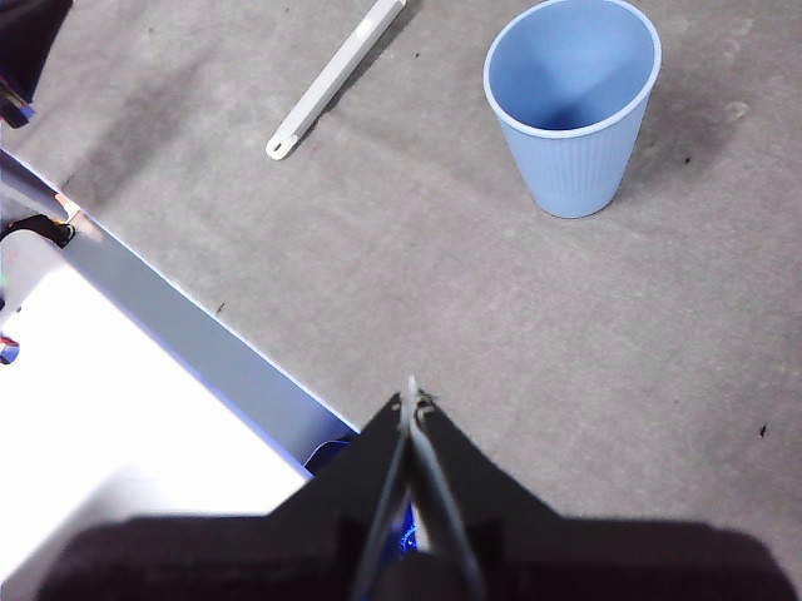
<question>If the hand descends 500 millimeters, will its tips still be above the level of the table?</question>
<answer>nope</answer>
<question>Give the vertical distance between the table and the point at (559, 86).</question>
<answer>about 63 millimeters</answer>
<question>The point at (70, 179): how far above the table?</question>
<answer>about 0 millimeters</answer>
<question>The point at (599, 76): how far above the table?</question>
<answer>about 72 millimeters</answer>
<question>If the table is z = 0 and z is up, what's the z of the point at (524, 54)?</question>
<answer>about 95 millimeters</answer>
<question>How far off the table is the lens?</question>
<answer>about 336 millimeters</answer>
